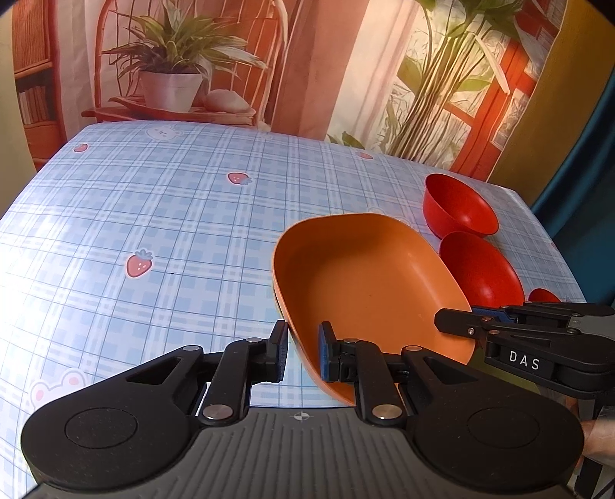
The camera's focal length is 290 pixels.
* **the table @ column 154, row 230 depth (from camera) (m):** 0.240
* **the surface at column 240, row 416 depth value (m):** 0.058
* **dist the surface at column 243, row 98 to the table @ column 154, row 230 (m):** 0.341
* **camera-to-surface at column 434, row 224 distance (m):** 0.307
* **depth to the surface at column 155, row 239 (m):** 0.234
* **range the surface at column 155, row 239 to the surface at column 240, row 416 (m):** 0.216
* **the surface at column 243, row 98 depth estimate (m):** 0.458
